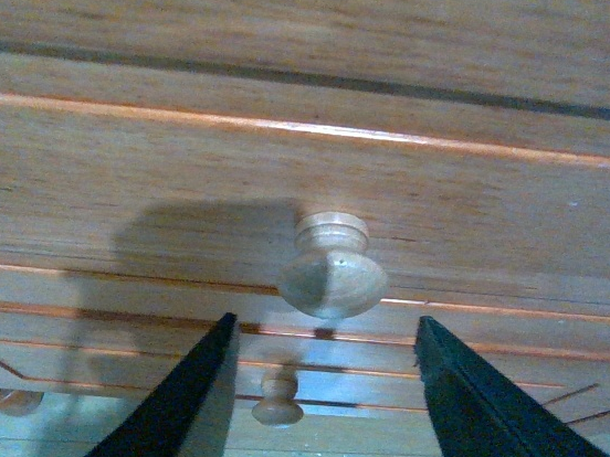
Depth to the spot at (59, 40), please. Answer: 6.5 centimeters
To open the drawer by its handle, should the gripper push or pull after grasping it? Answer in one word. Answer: Pull
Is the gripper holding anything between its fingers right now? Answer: No, it's empty.
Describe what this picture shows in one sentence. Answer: Two dark gripper fingers reach toward the front of a wooden piece of furniture with pale round knobs on what look like drawers.
